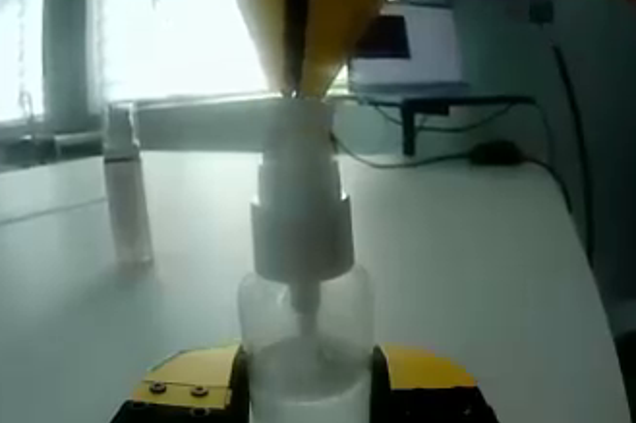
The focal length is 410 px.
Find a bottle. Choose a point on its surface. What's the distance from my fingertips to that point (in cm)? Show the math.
Where the fingertips would meet: pixel (285, 331), depth: about 12.4 cm
Bottle: pixel (304, 304), depth: about 8.4 cm
Forward = object depth - fingertip depth = 8.4 - 12.4 = -4.0 cm
Right of the fingertips: about 0.5 cm
Down from the fingertips: about -2.3 cm
Total distance = sqrt(forward^2 + right^2 + down^2) = sqrt((-4.0)^2 + 0.5^2 + (-2.3)^2) = 4.6 cm
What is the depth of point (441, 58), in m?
0.956
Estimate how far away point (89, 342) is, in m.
0.176
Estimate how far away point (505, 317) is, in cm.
18.2
